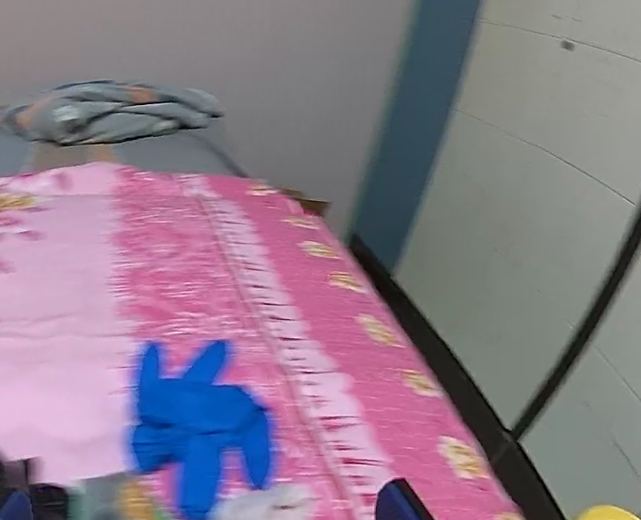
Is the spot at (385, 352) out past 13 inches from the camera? Yes
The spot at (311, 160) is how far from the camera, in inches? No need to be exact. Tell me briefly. Roughly 71 inches from the viewpoint.
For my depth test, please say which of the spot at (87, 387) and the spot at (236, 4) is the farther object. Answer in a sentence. The spot at (236, 4) is further away.
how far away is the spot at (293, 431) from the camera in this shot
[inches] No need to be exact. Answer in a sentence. It's about 13 inches away.
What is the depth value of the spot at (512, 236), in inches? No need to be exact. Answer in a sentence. I'd say 47 inches.
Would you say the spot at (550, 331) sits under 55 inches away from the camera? Yes
